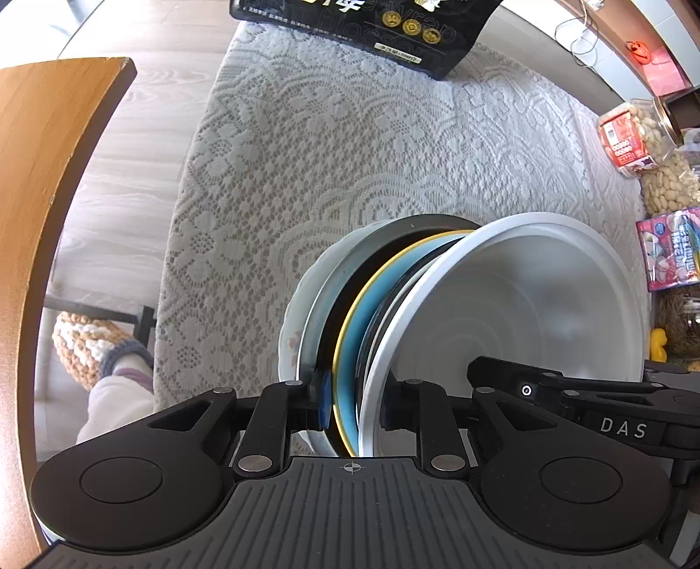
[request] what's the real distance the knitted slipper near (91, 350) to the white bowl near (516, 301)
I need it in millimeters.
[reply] approx 536 millimeters
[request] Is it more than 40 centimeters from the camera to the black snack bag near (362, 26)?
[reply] no
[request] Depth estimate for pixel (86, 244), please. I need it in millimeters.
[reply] 531 millimeters or so.
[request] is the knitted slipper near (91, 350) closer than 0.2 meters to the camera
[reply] no
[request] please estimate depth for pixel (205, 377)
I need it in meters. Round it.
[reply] Pixel (205, 377) sits about 0.21 meters away.
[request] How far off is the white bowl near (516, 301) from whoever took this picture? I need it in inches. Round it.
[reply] It's 6 inches away.
